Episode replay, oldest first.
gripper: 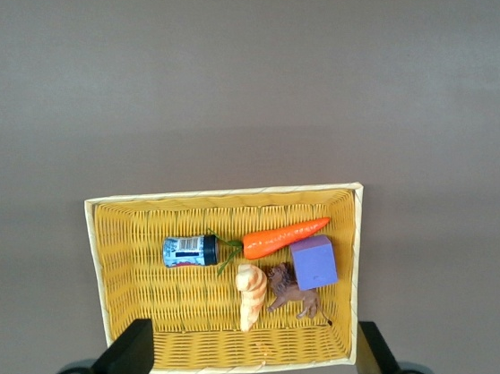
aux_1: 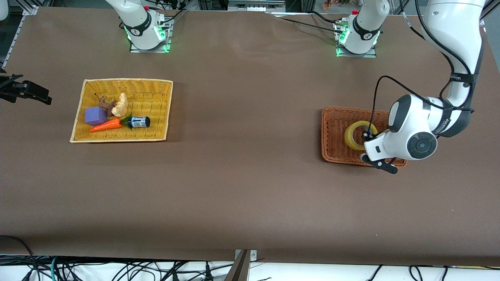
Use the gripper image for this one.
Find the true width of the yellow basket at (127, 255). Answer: Around 0.383 m across.
